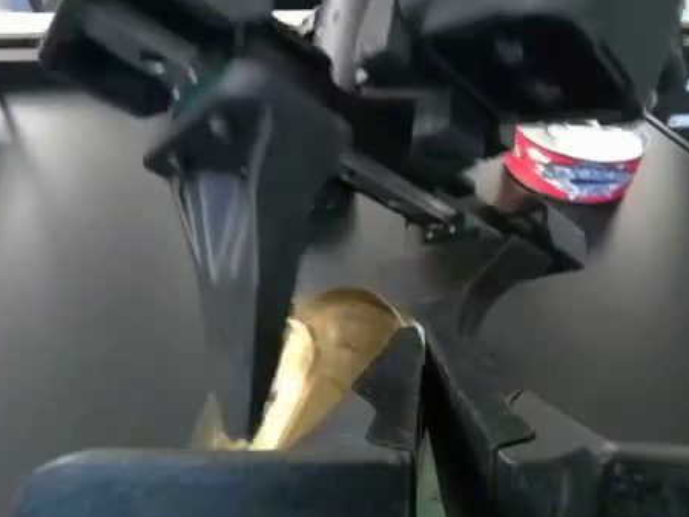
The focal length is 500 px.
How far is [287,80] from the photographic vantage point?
108 millimetres

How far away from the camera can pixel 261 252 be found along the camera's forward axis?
0.112m

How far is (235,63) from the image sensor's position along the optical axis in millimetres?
103

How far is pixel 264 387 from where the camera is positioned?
0.372 feet

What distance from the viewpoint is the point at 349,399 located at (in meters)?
0.071

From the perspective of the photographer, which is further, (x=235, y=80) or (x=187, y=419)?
(x=187, y=419)

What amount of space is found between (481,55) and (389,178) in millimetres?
43

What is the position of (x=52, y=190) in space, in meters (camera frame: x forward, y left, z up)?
(0.303, 0.171, 0.040)

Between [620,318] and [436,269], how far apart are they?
12.4cm

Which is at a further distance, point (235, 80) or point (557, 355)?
point (557, 355)

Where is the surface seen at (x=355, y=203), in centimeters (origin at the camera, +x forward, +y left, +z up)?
(29.9, -0.7, 3.3)

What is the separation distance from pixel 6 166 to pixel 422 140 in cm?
29.5

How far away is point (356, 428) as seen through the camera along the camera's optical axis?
0.062 m

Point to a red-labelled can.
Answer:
[579, 157]

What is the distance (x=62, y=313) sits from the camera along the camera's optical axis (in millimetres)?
233

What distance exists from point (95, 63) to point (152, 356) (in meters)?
0.128

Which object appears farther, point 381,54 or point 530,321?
point 530,321

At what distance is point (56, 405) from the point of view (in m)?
0.197
